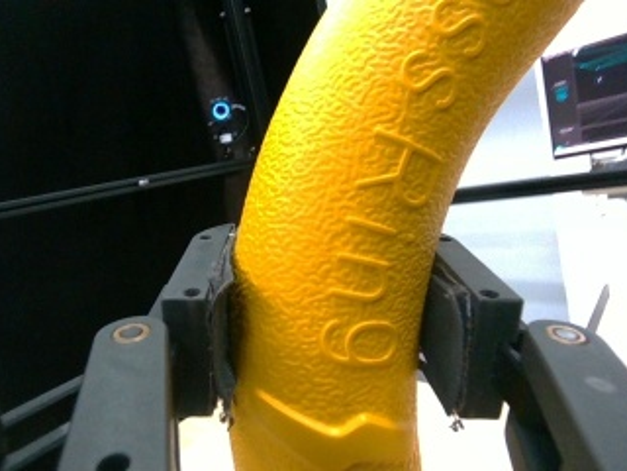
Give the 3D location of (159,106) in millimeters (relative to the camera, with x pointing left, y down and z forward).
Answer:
(515, -430, 1390)

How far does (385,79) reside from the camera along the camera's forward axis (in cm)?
7.1

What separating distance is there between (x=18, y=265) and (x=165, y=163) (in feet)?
1.768

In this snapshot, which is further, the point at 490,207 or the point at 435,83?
the point at 490,207

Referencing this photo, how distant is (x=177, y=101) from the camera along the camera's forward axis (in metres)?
1.436

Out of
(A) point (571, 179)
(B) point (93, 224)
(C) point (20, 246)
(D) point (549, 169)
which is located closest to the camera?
(A) point (571, 179)

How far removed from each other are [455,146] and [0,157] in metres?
1.309

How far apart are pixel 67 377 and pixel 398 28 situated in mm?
1375

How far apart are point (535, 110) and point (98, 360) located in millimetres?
1688

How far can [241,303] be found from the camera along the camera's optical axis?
0.268ft

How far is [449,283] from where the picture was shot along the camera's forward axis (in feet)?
0.267

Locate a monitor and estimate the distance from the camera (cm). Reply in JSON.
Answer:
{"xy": [622, 83], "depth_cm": 134.5}

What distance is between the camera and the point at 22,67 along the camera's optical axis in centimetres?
110.1

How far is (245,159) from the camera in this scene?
153.5 cm

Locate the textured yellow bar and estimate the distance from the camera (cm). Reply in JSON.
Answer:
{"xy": [349, 244], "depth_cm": 7.3}

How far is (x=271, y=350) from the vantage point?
7.8cm

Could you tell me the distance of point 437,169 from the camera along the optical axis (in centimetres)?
7.5

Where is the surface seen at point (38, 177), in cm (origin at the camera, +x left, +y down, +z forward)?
(76.1, -16.0, 112.3)

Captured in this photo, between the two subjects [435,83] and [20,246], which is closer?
[435,83]
